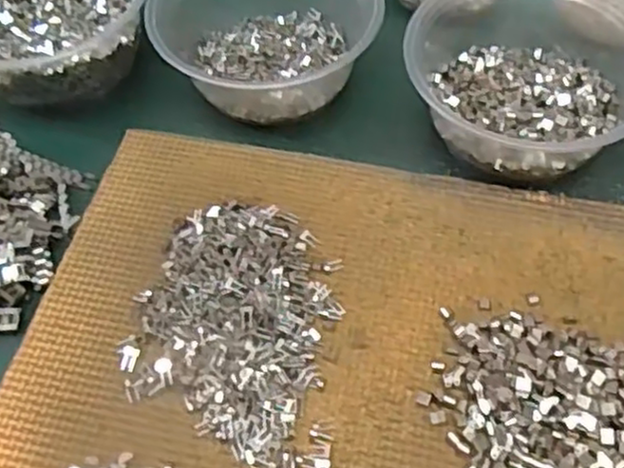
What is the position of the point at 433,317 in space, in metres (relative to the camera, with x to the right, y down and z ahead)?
(0.059, 0.040, 0.352)

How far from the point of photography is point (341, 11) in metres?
0.447

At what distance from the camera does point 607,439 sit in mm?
312

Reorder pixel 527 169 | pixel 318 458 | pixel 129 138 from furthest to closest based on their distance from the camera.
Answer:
pixel 129 138 > pixel 527 169 > pixel 318 458

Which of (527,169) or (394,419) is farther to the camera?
(527,169)

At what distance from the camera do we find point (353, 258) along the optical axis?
373mm

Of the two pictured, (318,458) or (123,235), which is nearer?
(318,458)

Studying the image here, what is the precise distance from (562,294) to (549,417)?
0.225 ft

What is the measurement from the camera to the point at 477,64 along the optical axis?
0.427 meters

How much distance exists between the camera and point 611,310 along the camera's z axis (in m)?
0.352

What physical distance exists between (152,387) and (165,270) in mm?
60

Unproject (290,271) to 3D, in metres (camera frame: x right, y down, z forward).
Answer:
(-0.011, 0.018, 0.363)

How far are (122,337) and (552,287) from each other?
0.213m

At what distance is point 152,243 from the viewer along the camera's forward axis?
0.382 m

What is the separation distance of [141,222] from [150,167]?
0.121 feet

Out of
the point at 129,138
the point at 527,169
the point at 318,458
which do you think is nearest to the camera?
the point at 318,458

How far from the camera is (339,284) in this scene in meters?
0.364

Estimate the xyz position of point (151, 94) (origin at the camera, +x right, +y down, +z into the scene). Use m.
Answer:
(-0.103, -0.090, 0.460)

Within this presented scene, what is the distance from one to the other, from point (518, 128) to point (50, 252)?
261 millimetres

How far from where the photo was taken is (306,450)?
320mm

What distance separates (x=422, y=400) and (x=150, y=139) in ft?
0.704

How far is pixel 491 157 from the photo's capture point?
1.255 feet

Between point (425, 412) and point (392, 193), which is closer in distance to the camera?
point (425, 412)
